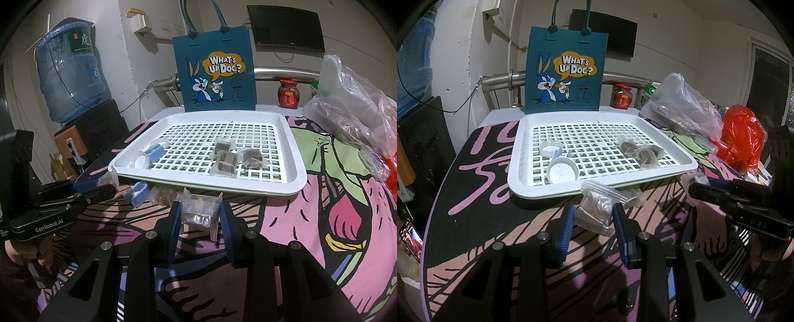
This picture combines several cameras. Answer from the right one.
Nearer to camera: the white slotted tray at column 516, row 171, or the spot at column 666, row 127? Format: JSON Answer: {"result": "white slotted tray at column 516, row 171"}
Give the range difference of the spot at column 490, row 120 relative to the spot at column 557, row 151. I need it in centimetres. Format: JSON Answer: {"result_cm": 16.4}
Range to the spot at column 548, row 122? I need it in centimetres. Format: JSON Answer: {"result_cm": 34.5}
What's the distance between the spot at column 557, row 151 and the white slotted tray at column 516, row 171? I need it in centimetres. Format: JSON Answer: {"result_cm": 7.1}
